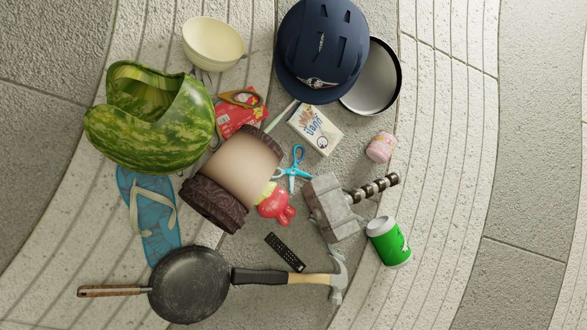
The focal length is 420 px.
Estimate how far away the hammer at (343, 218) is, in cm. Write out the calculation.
Opposite edges: (305, 183), (399, 182)
Actual size across the line of sight ≈ 25.9 cm
Size in pixels = √((399 - 305)² + (183 - 182)²) = 94 px
Depth = focal length · actual size / size in pixels = 420 · 25.9 / 94 = 115.7 cm
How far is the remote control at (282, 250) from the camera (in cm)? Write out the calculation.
Opposite edges: (267, 235), (302, 270)
Actual size across the line of sight ≈ 13.4 cm
Size in pixels = √((302 - 267)² + (270 - 235)²) = 49 px
Depth = focal length · actual size / size in pixels = 420 · 13.4 / 49 = 114.9 cm
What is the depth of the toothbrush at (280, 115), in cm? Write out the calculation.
Opposite edges: (264, 132), (297, 99)
Actual size across the line of sight ≈ 12.3 cm
Size in pixels = √((297 - 264)² + (132 - 99)²) = 47 px
Depth = focal length · actual size / size in pixels = 420 · 12.3 / 47 = 109.9 cm
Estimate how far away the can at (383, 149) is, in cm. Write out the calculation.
Opposite edges: (390, 133), (373, 160)
Actual size across the line of sight ≈ 9.3 cm
Size in pixels = √((390 - 373)² + (160 - 133)²) = 32 px
Depth = focal length · actual size / size in pixels = 420 · 9.3 / 32 = 122.1 cm
